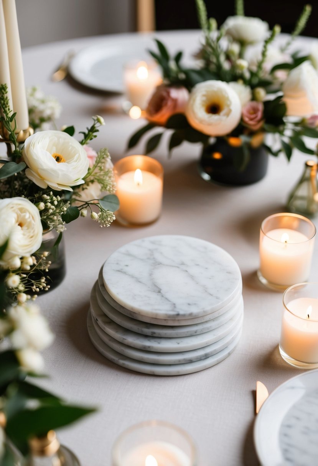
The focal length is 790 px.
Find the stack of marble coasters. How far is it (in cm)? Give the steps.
Pixel: (167, 306)
Endpoints: (87, 321), (241, 292)
Span in the image = sqrt((241 - 87)^2 + (321 - 292)^2) = 157 px
Real span ≈ 10.9 cm
Distance = focal length * real span / span in the image = 790 * 10.9 / 157 = 54.8 cm
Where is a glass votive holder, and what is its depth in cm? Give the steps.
Pixel: (285, 250)
Endpoints: (278, 289), (292, 213)
Span in the image = sqrt((292 - 278)^2 + (289 - 213)^2) = 77 px
Real span ≈ 6.0 cm
Distance = focal length * real span / span in the image = 790 * 6.0 / 77 = 61.6 cm
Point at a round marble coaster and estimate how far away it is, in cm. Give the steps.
Pixel: (155, 368)
Endpoints: (97, 349), (227, 356)
Span in the image = sqrt((227 - 97)^2 + (356 - 349)^2) = 130 px
Real span ≈ 8.9 cm
Distance = focal length * real span / span in the image = 790 * 8.9 / 130 = 54.1 cm
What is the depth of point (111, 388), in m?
0.53
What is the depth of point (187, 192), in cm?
73.9
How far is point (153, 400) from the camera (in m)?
0.52
